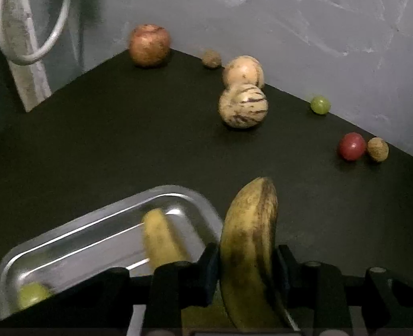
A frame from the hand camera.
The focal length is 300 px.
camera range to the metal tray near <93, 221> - 23 cm
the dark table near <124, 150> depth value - 30 cm
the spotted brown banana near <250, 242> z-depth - 14 cm
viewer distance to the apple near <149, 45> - 37 cm
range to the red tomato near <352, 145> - 29 cm
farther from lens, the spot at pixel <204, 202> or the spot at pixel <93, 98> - the spot at pixel <93, 98>
